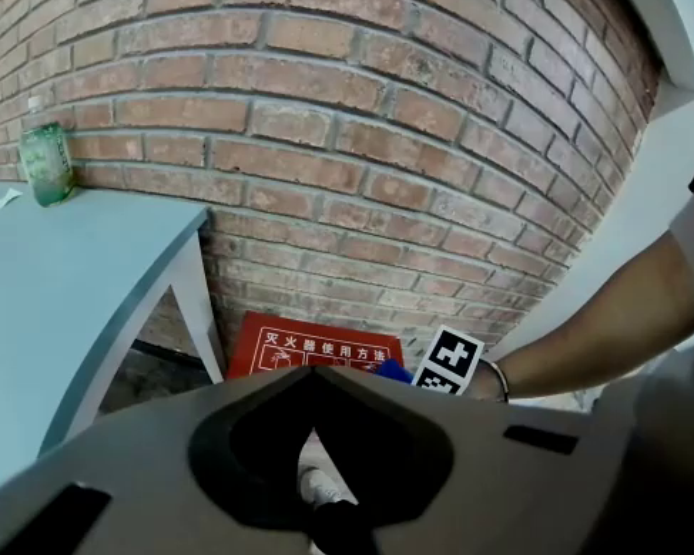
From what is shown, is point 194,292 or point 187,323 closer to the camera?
point 194,292

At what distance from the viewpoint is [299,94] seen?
0.724 ft

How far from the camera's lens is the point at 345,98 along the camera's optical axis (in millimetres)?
232

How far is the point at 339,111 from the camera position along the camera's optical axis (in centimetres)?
24.3

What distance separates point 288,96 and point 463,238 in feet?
1.279

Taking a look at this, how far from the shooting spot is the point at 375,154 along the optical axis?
0.943 ft

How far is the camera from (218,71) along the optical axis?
0.179 metres

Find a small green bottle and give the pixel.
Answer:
[44,164]

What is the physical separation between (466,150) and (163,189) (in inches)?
20.13

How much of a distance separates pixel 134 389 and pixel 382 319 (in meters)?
1.039

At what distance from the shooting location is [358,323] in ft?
1.860

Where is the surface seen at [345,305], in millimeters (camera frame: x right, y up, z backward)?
(-3, -66, -510)

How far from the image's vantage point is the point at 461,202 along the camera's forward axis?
352 mm

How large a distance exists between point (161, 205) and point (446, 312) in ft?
2.231

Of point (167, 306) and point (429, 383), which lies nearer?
point (429, 383)

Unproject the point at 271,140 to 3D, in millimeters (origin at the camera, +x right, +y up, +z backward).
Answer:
(-103, 196, -258)

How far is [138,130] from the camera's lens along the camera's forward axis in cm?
19.9

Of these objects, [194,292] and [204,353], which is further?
[204,353]
